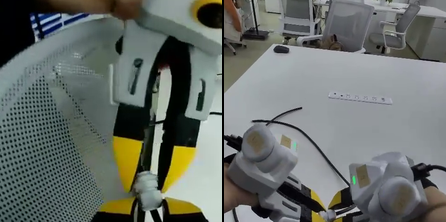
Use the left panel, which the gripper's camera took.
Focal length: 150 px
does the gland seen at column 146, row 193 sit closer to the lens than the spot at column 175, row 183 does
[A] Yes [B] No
A
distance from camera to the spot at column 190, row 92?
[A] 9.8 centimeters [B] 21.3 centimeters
A
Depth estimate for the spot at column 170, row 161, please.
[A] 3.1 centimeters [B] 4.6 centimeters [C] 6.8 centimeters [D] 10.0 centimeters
D
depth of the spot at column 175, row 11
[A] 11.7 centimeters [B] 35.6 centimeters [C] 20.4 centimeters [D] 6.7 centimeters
D
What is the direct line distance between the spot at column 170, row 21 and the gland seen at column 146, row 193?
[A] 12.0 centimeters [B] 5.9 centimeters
A
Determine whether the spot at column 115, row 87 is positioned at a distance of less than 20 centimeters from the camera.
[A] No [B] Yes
B
